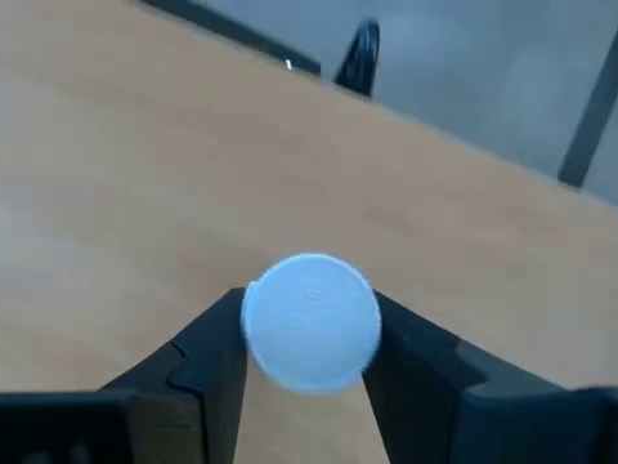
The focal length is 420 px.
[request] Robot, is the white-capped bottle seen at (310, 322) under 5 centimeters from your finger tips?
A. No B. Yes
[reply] B
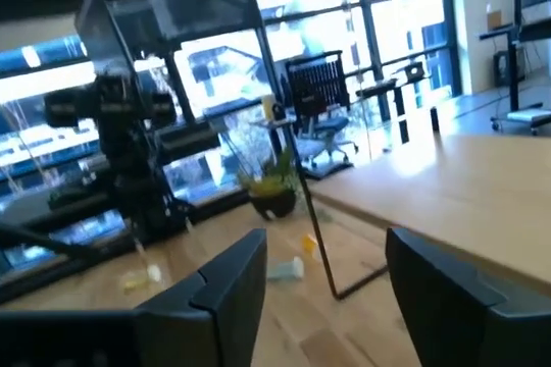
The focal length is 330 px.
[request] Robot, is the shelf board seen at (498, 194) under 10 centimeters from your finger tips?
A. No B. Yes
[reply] A
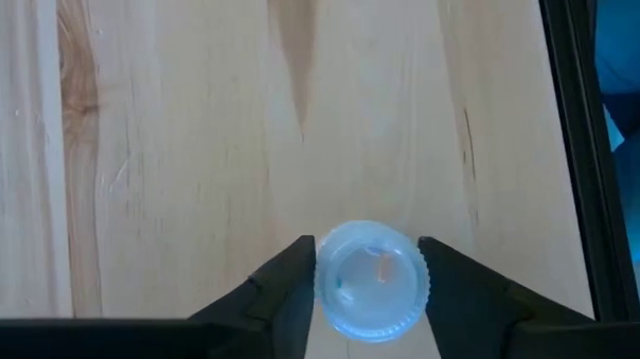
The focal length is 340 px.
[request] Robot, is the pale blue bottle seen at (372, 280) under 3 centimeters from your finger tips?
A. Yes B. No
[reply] A
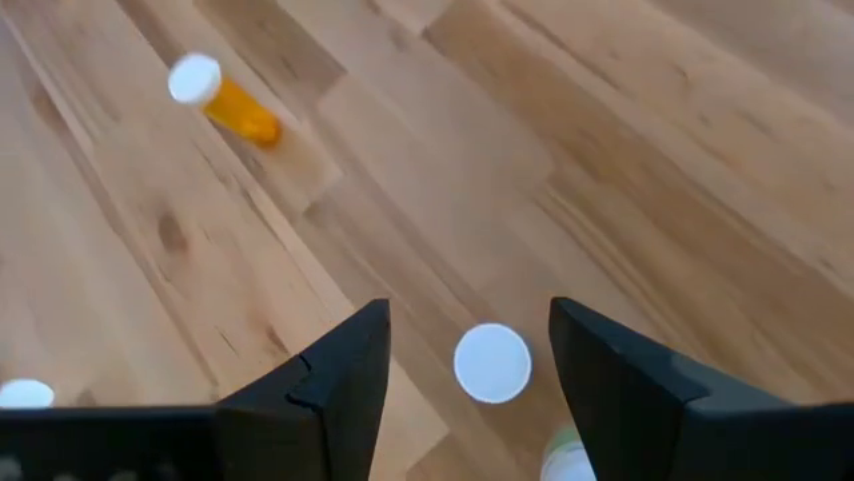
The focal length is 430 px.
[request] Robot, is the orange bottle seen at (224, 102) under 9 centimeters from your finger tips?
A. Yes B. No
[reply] B
